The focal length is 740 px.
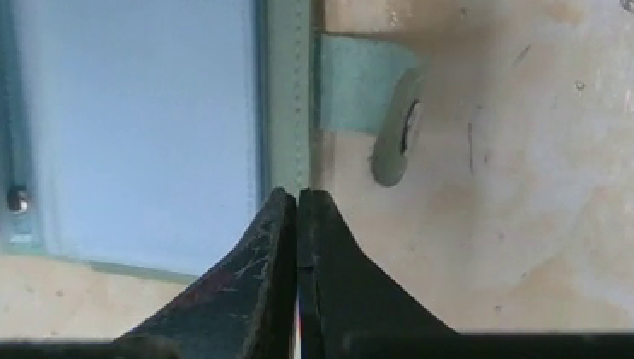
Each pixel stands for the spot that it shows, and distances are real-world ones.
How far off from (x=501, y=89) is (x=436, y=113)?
1.5 cm

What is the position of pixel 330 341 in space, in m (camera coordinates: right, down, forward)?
(0.001, 0.016, 0.078)

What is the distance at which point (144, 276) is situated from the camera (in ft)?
0.633

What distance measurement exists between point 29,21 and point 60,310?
0.267 feet

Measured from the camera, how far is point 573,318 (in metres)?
0.167

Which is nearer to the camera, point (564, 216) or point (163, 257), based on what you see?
point (564, 216)

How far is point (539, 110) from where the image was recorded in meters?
0.153

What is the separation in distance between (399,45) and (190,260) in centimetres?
7.3

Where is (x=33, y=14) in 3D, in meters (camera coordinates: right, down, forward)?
(-0.067, -0.039, 0.170)

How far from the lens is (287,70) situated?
16.0cm

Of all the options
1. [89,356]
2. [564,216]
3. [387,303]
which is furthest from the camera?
[564,216]

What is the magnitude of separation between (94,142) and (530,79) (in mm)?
102

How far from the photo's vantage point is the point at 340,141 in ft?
0.545

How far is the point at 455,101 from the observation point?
0.157 metres

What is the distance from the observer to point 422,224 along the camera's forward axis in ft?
0.554

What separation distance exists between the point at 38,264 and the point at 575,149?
0.465 ft

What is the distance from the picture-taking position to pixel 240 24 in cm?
15.7

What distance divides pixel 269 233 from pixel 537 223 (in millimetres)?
71

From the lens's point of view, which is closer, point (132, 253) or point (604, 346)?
point (604, 346)

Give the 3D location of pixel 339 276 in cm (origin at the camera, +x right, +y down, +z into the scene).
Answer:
(0.3, 1.2, 9.9)

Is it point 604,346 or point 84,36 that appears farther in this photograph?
point 84,36

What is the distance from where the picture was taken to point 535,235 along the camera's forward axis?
0.534 feet

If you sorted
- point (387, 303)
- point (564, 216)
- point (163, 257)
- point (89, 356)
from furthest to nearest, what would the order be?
1. point (163, 257)
2. point (564, 216)
3. point (387, 303)
4. point (89, 356)
